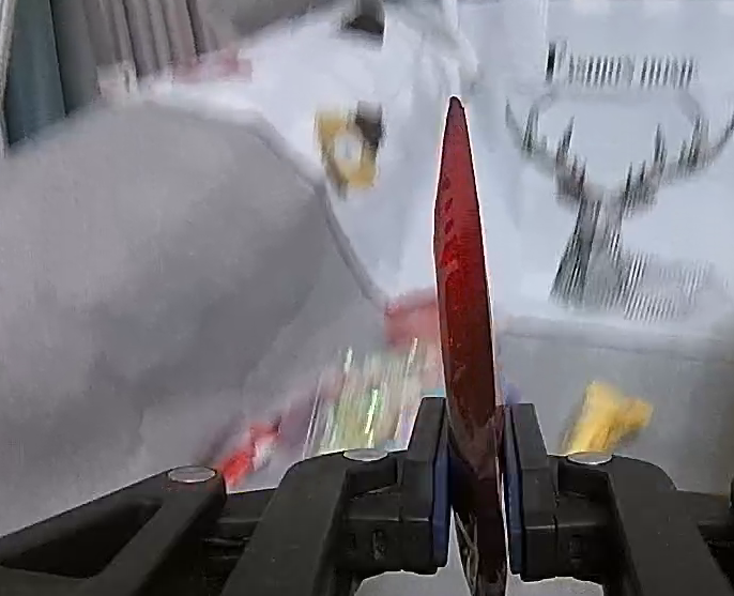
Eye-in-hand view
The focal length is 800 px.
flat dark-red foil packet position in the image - <467, 264>
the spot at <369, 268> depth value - 590 mm
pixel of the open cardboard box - not in frame
